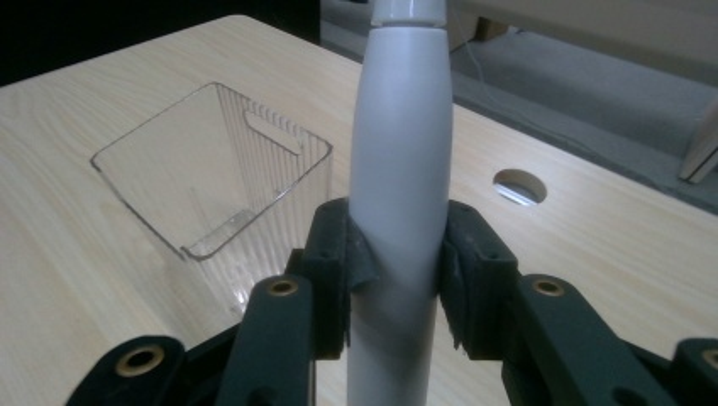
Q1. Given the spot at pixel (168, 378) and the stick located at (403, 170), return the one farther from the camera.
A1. The stick located at (403, 170).

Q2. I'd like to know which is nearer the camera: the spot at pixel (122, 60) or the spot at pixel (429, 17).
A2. The spot at pixel (429, 17).

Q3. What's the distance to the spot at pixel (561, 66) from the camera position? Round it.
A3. 1.87 m.

